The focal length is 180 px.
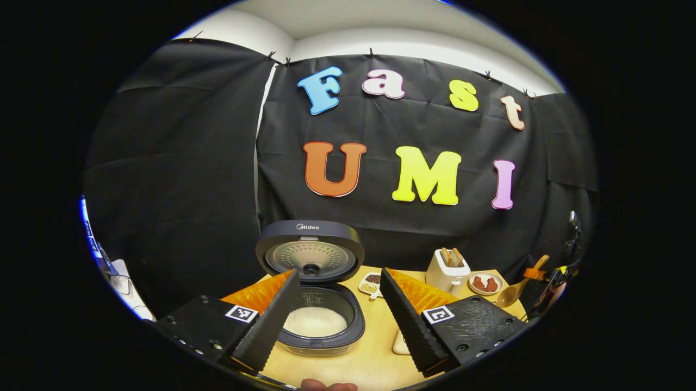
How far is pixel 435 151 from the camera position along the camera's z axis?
0.730 metres

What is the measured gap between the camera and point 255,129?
0.799 meters

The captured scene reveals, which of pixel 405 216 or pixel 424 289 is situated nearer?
pixel 424 289

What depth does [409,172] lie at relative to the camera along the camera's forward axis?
30.33 inches

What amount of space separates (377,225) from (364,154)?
38.8 cm

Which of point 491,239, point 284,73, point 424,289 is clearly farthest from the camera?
point 284,73

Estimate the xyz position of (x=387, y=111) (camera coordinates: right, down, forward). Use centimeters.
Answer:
(20.4, -49.2, 75.2)

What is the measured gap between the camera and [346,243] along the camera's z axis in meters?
0.295

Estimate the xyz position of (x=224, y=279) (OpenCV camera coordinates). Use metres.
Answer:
(-0.685, 0.522, 0.678)

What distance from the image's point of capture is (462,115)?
2.147 feet

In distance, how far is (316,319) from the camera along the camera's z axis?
1.137 ft

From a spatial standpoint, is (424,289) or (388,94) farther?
(388,94)

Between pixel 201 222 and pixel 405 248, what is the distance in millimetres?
992

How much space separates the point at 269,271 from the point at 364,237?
540 millimetres

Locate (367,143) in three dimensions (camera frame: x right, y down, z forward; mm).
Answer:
(97, -295, 794)

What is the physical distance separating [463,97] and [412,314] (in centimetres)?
106.9

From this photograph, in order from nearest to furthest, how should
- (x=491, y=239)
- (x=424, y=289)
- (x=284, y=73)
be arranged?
1. (x=424, y=289)
2. (x=491, y=239)
3. (x=284, y=73)

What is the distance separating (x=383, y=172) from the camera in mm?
795

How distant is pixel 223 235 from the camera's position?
0.703 m

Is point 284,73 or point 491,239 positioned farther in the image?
point 284,73

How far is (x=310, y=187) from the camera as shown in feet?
2.839

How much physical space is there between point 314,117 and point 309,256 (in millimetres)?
797

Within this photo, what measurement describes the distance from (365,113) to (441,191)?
1.892ft
